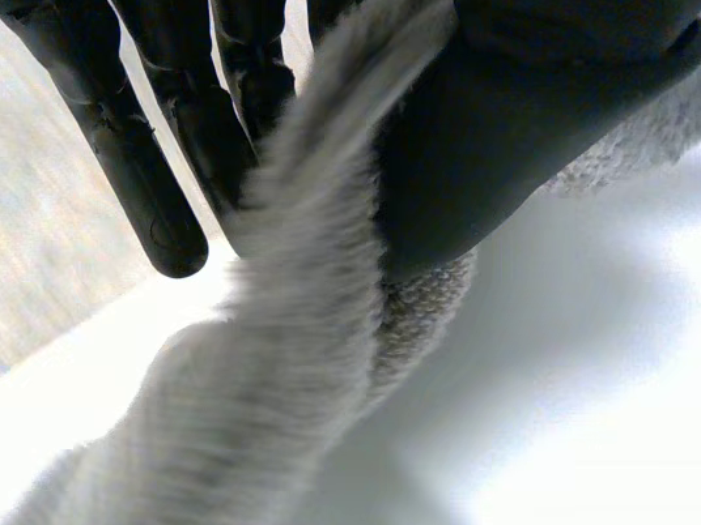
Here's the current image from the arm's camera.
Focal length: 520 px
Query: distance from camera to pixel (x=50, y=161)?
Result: ~0.570 m.
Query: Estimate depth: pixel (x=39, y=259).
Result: ~0.582 m.
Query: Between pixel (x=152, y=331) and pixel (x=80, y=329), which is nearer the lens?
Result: Pixel (x=152, y=331).
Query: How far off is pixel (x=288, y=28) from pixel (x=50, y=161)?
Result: ~0.346 m.
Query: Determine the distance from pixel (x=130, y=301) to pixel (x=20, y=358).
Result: ~0.144 m.
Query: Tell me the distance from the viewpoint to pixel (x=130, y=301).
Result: ~0.616 m.
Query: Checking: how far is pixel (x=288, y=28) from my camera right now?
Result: ~0.683 m.
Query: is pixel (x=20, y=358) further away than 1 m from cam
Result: No.
